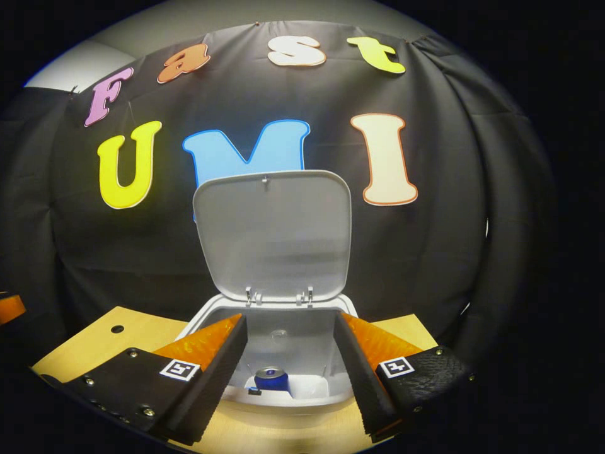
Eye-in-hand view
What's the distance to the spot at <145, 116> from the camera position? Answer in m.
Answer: Somewhere near 0.400 m.
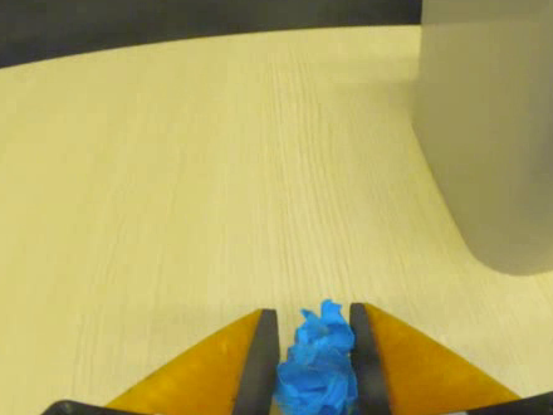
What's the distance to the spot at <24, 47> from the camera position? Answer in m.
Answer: Somewhere near 0.545 m.
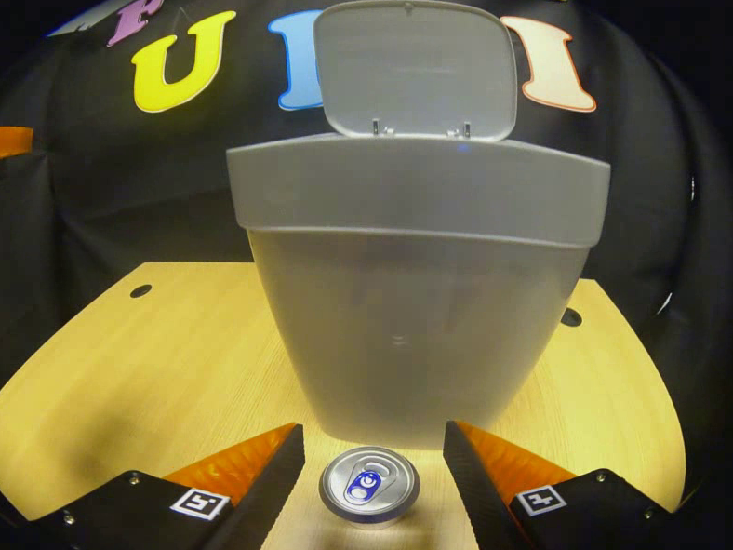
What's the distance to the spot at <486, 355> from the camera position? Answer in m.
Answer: Somewhere near 0.158 m.
